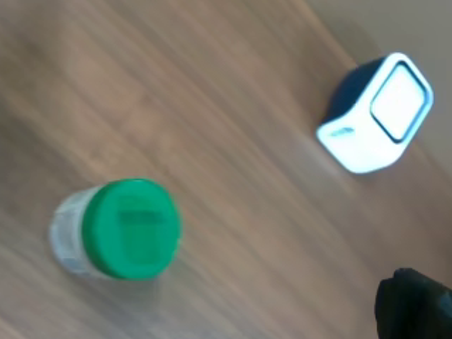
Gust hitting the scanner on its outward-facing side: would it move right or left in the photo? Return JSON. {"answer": "left"}
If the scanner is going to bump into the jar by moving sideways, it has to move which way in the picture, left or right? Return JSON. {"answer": "left"}
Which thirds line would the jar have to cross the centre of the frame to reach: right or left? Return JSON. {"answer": "right"}
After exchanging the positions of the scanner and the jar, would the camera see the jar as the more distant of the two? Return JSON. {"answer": "yes"}
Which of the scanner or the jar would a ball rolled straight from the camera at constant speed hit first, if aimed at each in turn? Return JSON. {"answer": "the jar"}
